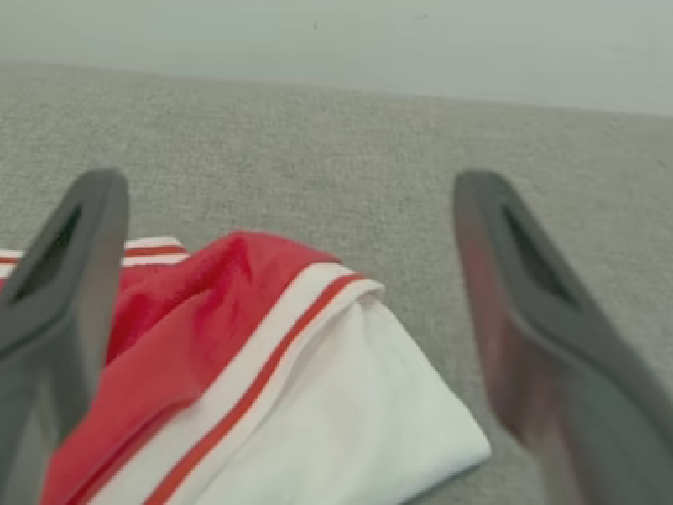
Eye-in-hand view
Find the distance between the point at (380, 442) and the camera. Use cm. Answer in JSON. -> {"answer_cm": 20.9}
Is the point at (319, 52) nearer than 100 cm to the camera or not? Answer in JSON. -> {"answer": true}
Would you say the point at (563, 66) is behind the point at (289, 499), depth-wise, from the camera's view? Answer in JSON. -> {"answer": true}
What's the camera depth reading for the point at (37, 19), in cm? Answer in JSON. -> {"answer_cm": 54.5}
So how far away from us is the point at (266, 88) in this picture, in cm? Answer in JSON. -> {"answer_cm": 39.8}
Estimate the camera's range to the point at (596, 26). Use cm. Answer in JSON. -> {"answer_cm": 55.2}
